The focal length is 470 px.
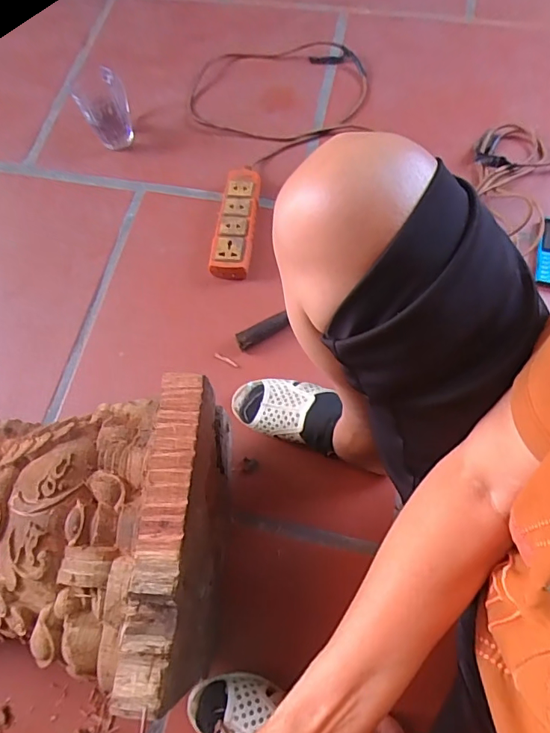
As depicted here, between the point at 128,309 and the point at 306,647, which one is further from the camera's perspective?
the point at 128,309

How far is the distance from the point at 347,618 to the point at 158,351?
505mm

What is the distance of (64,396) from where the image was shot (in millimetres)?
703

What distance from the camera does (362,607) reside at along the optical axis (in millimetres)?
320

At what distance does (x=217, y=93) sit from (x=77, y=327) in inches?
20.74

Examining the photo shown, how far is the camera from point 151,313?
2.483 ft

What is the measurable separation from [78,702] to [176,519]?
0.334 meters

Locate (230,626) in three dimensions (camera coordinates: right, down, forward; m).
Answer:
(-0.055, 0.321, 0.579)

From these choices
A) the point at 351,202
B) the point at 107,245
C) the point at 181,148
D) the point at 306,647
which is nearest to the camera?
the point at 351,202

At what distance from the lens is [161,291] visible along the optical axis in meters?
0.778

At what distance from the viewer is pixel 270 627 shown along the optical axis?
582 millimetres

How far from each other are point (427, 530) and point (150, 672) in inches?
9.85

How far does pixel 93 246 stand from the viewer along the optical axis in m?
0.808

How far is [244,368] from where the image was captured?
71.0cm

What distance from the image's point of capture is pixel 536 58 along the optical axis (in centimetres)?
94.5

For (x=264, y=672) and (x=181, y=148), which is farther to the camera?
(x=181, y=148)

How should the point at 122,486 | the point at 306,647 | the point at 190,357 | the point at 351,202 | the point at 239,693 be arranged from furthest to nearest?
the point at 190,357
the point at 306,647
the point at 239,693
the point at 122,486
the point at 351,202

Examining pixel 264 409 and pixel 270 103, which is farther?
pixel 270 103

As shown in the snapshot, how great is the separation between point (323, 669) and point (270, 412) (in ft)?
1.189

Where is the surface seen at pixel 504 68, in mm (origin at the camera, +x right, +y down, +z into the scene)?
(460, -600, 943)

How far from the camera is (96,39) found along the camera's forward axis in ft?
3.613

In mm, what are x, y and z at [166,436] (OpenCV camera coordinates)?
(-105, 67, 452)

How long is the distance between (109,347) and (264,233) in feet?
1.030
